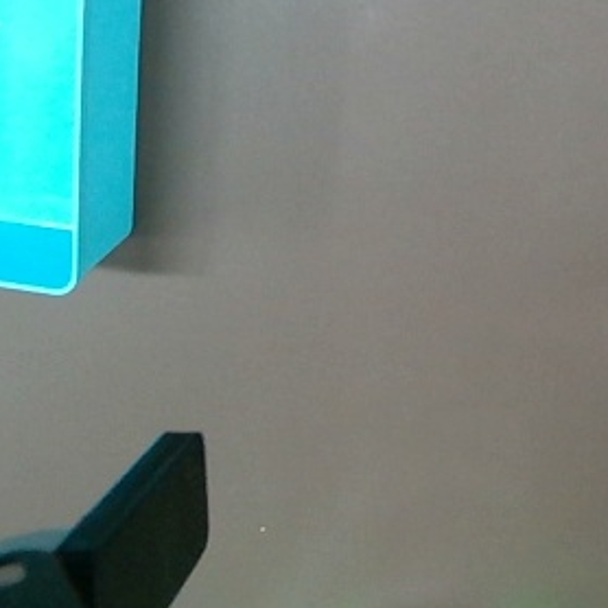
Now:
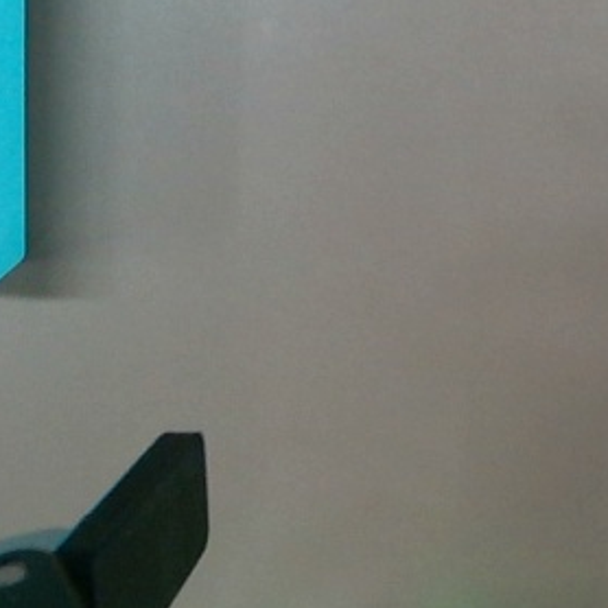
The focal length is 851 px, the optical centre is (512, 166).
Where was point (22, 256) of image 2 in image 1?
[130, 231]
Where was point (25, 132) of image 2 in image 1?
[137, 111]
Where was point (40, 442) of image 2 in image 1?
[140, 412]
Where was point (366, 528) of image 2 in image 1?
[447, 516]
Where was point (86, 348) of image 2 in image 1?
[186, 324]
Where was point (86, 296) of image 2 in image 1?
[188, 273]
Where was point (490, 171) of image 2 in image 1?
[589, 167]
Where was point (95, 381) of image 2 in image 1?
[193, 356]
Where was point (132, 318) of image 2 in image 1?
[231, 296]
